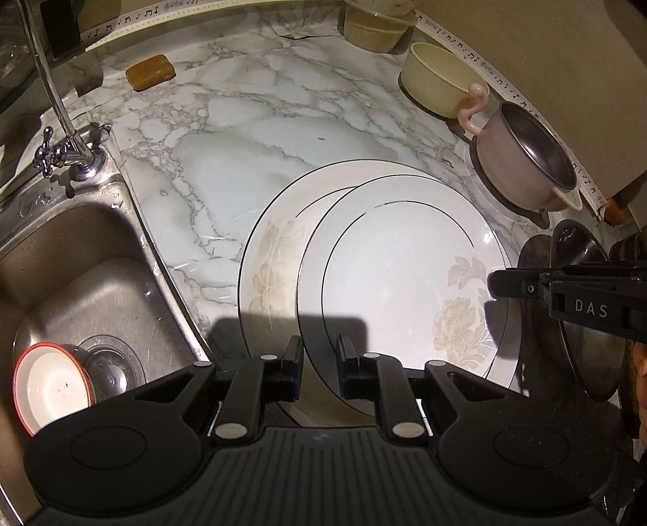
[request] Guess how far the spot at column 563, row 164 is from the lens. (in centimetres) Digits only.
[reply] 26.2
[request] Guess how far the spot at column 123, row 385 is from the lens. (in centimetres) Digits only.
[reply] 28.3
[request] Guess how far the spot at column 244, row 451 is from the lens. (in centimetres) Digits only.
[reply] 5.3
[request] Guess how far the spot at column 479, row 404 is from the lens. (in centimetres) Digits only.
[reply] 6.5
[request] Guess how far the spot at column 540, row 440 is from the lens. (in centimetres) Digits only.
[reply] 4.6
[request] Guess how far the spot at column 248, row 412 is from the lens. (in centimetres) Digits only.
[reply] 6.7
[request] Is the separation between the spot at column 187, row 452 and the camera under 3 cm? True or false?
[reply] false
